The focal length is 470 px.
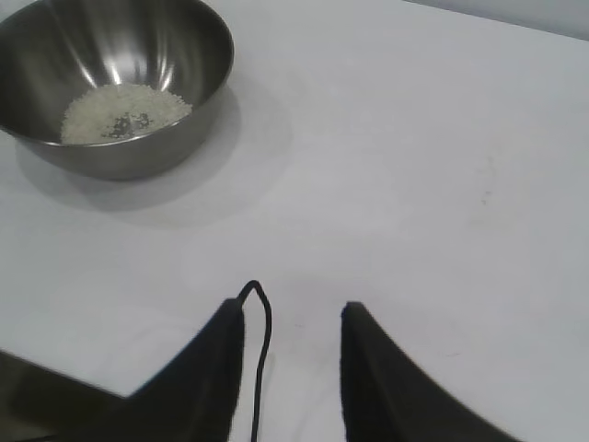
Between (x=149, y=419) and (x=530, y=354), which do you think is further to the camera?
(x=530, y=354)

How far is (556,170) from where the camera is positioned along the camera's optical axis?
387 millimetres

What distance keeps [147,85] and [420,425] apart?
0.405 meters

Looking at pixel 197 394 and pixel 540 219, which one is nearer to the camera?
pixel 197 394

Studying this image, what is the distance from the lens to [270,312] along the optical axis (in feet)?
1.015

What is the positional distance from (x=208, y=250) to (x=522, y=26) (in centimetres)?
41.7

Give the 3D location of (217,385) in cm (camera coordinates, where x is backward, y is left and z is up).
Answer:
(-8.3, 1.4, -3.0)

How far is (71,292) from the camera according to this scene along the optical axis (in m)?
0.319

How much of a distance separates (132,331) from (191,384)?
0.807ft

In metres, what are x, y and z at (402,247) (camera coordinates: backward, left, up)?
(-0.343, -0.076, -0.026)

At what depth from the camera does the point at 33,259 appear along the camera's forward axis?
0.333 meters

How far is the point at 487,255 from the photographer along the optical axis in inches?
13.42

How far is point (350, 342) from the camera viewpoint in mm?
105

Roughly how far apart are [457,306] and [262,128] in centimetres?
21.1

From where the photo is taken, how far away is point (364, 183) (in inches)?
14.75

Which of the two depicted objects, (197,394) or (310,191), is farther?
(310,191)

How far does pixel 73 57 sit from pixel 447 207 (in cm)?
33.5

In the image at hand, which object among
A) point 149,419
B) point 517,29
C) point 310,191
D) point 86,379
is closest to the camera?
point 149,419

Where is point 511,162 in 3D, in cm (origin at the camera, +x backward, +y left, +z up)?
(-39.1, -17.5, 4.0)

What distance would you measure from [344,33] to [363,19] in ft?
0.105

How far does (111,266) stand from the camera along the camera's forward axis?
329 millimetres

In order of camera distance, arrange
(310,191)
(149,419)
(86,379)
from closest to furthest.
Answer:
(149,419)
(86,379)
(310,191)

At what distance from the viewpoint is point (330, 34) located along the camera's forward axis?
482mm
